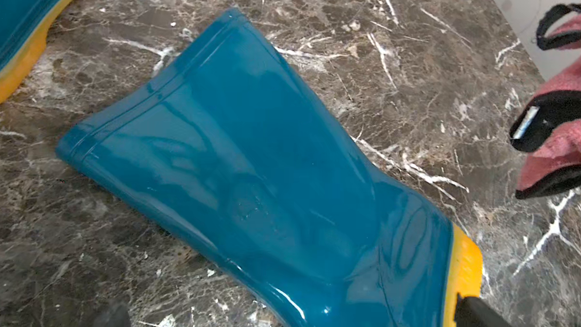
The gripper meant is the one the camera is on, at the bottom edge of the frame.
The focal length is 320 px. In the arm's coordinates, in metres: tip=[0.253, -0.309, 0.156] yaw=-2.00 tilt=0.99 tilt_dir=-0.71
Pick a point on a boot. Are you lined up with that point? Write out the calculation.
Boot: at (281, 184)
Where the gripper would land if lowered straight down: (205, 311)
Gap right in the image ~ 0.044 m
Gap up in the image ~ 0.079 m
Image right, in the arm's axes = (cos(yaw), sin(yaw)) = (cos(-2.00), sin(-2.00)) = (-0.416, -0.909)
Image up, in the arm's axes = (-sin(yaw), cos(yaw)) = (0.909, -0.416)
Move = gap right * image right + gap up * image up = 0.044 * (-0.416, -0.909) + 0.079 * (0.909, -0.416) = (0.054, -0.073) m
Goal = tip + move = (0.253, -0.309) + (0.054, -0.073) = (0.307, -0.382) m
Length of the move = sqrt(0.054**2 + (-0.073)**2) = 0.091 m
Lined up (within 0.02 m)? 0.091 >= 0.02, so no
